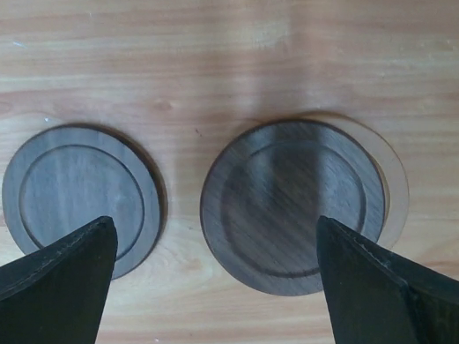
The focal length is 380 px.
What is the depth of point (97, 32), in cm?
19.2
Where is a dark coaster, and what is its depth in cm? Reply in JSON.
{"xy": [293, 173], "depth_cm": 19.6}
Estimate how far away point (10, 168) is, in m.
0.206
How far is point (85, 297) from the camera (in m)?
0.117
